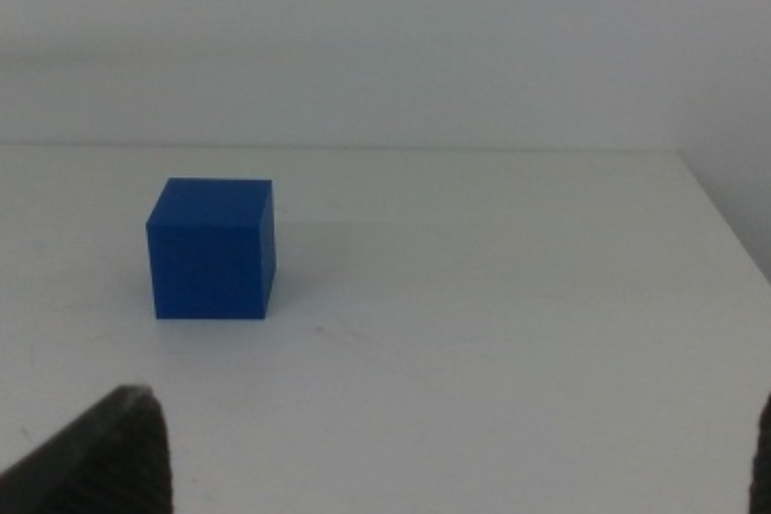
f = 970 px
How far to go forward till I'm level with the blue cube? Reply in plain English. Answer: The forward distance from the fingertips along the gripper's axis to the blue cube is 310 mm.
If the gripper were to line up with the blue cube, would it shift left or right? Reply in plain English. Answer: Compared with the jaws, the blue cube is off to the left.
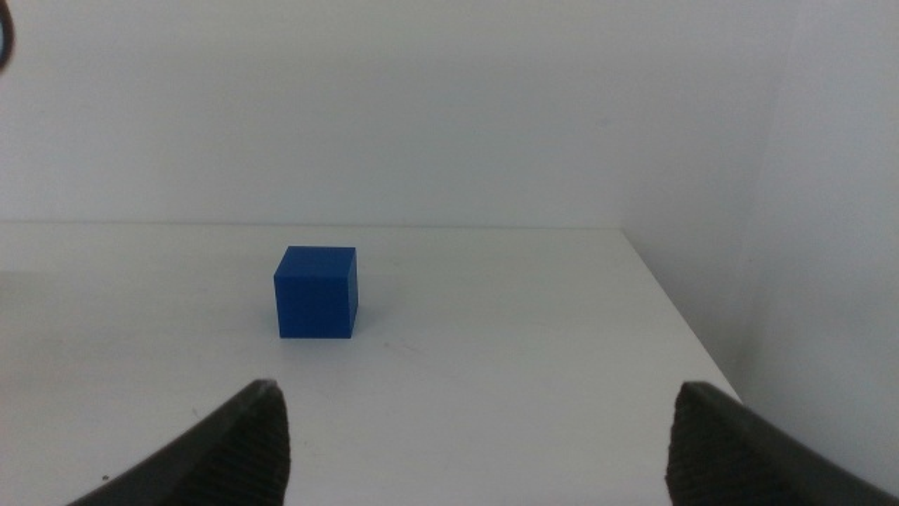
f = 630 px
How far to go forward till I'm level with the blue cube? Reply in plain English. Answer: The forward distance from the fingertips along the gripper's axis to the blue cube is 308 mm.
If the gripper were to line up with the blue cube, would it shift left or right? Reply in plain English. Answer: Compared with the jaws, the blue cube is off to the left.
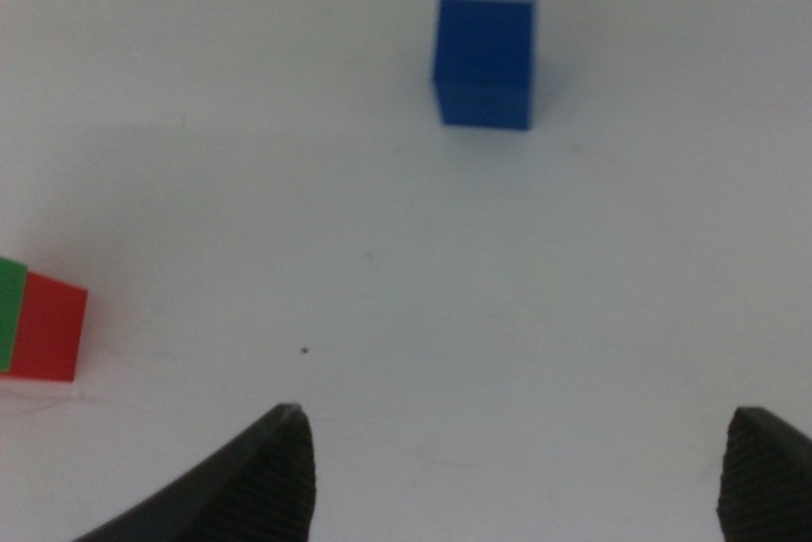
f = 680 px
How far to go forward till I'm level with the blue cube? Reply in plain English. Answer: The forward distance from the fingertips along the gripper's axis to the blue cube is 237 mm.
